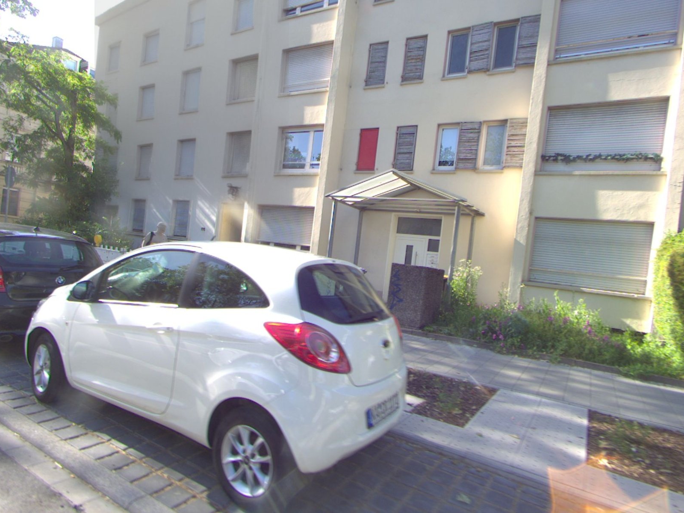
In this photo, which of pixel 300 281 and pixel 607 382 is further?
pixel 607 382

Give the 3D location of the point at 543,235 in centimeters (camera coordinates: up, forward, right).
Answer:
(53, 1114, 528)

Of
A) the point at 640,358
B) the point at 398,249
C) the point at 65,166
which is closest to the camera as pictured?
the point at 640,358

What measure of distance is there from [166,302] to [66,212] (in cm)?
2010

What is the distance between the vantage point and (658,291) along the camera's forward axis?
849cm

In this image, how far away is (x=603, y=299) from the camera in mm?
10239

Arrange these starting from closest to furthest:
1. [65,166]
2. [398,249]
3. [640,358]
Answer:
[640,358], [398,249], [65,166]

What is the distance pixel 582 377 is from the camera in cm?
659

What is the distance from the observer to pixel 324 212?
14436mm

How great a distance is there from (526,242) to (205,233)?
13.1 metres

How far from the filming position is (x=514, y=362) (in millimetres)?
7163

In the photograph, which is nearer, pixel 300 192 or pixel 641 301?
pixel 641 301

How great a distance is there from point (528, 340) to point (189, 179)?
16043 millimetres

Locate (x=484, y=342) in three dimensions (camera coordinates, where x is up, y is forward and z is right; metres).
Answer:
(-1.57, 8.02, 2.71)

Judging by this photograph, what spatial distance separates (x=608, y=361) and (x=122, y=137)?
23.2 meters

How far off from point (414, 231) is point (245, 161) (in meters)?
8.00

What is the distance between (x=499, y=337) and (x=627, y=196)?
16.9 feet

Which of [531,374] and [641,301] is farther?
[641,301]

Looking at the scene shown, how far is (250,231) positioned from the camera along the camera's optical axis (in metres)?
15.9

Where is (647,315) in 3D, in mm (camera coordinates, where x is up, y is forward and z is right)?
(-1312, 9792, 7069)

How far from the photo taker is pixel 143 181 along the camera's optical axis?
20815 millimetres

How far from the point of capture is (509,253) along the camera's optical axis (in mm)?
12001

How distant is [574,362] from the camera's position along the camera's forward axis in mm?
7310
